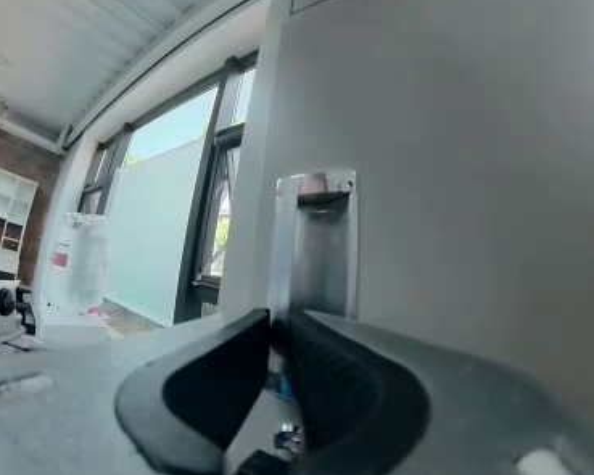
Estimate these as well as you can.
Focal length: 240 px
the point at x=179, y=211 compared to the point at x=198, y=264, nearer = The point at x=198, y=264.
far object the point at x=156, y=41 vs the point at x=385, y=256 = The point at x=156, y=41.
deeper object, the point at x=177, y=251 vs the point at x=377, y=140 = The point at x=177, y=251.
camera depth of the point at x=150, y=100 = 6.0 feet.
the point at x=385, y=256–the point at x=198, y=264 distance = 4.1 feet.
